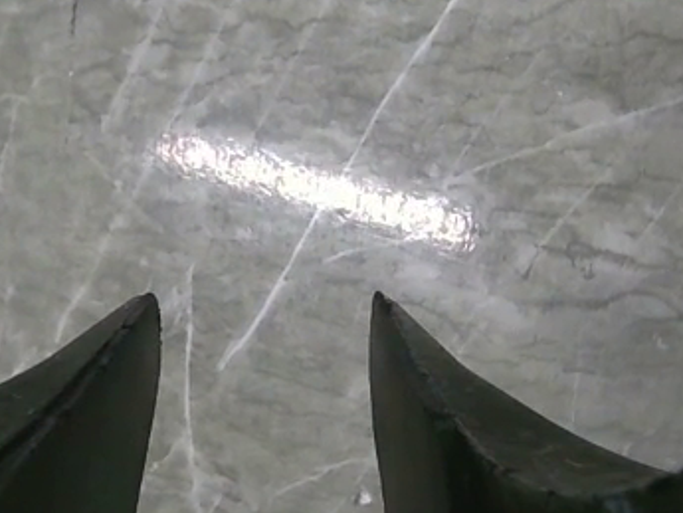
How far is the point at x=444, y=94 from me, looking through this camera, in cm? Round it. 28cm
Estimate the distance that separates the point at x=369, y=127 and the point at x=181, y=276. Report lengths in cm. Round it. 11cm
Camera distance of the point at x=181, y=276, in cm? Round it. 34cm
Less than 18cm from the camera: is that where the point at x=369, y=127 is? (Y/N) N
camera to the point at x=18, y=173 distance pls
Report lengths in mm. 369mm
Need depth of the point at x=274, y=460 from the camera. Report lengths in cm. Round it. 35cm
